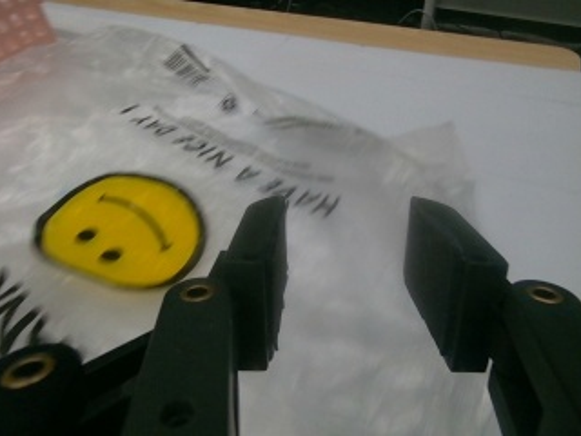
* **far object pixel (19, 55) vs pixel (157, 411):** pixel (19, 55)
* **pixel (442, 168) distance to camera:** 0.255 metres
* **depth separation pixel (518, 395) to pixel (131, 260):** 0.165 metres
* **pixel (447, 133) observed depth:** 0.280 metres
* **pixel (509, 100) camera depth:** 0.302 metres
* **line length pixel (442, 168) to pixel (509, 100):** 0.106 metres
* **distance between pixel (19, 55) and pixel (131, 260):** 0.281 metres
